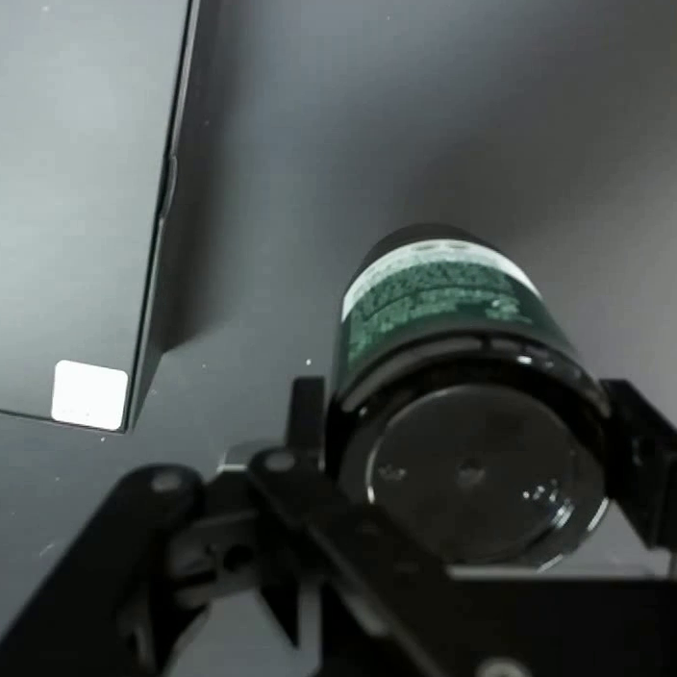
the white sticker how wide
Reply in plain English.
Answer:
It's about 0.028 m across.
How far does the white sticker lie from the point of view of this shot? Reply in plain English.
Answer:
Maybe 0.272 m.
